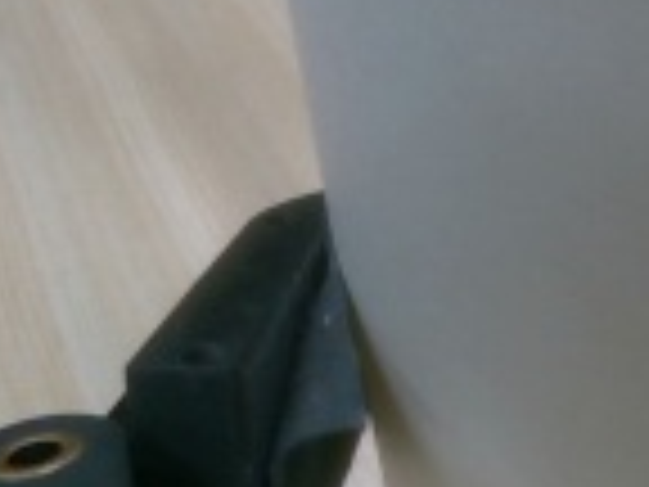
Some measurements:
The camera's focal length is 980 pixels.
closer to camera: point <2, 349> or point <232, 439>? point <232, 439>
Point <430, 214> and point <232, 439>: distance in millimetres? Digits only. 19
I'd like the distance from the camera to point <430, 214>. Use millimetres. Digits only. 64
In this picture, how far from the camera is point <290, 340> in millimetres? Digits only. 76
Estimate the true distance between point <511, 137> and point <182, 331>. Use millimetres. Digits only. 29
is the camera less than 100 mm away from point <182, 331> yes
